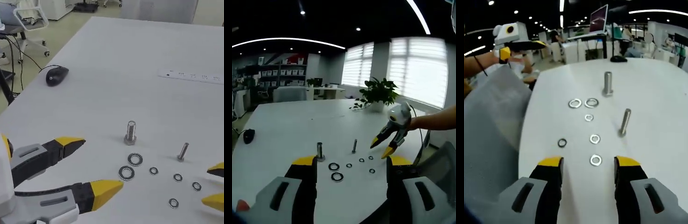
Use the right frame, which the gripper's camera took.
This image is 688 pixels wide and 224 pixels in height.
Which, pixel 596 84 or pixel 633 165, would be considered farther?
pixel 596 84

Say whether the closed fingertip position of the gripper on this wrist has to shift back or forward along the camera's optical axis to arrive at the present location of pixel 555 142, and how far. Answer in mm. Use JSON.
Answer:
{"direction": "forward", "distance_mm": 55}

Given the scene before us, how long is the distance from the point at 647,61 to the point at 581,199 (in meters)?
0.820

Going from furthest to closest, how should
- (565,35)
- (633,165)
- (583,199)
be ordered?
1. (565,35)
2. (583,199)
3. (633,165)

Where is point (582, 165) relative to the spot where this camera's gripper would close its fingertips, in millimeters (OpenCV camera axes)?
(-5, 20, 15)

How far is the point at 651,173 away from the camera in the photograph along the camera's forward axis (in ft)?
0.324

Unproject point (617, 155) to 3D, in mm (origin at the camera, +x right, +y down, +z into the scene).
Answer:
(67, 70, 139)

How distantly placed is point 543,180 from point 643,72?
0.505 metres

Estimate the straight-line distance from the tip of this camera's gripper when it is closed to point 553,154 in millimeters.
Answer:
68

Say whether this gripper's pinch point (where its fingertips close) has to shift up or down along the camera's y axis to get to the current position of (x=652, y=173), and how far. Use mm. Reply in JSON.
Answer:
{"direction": "down", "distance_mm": 33}

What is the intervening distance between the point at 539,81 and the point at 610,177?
1.485ft

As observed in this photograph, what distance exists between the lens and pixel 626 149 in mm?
142

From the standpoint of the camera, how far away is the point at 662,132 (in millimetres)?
142

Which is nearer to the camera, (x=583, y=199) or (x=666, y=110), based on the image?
(x=583, y=199)

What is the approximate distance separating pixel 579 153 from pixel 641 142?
0.372ft

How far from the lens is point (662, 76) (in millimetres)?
322

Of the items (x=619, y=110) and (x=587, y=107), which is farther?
(x=587, y=107)

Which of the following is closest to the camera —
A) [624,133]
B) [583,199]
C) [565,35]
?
[583,199]

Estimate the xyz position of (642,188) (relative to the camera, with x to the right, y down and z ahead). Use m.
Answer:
(0.043, 0.052, 0.040)

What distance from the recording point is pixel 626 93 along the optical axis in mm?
251

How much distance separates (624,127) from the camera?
147mm

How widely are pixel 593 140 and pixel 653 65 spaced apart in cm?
64.1

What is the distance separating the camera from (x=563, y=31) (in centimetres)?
335.6

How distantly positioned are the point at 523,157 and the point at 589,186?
0.134m

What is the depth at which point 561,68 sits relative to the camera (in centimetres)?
51.3

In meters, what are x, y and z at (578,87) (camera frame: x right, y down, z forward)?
(0.008, -0.079, 0.311)

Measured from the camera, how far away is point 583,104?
244mm
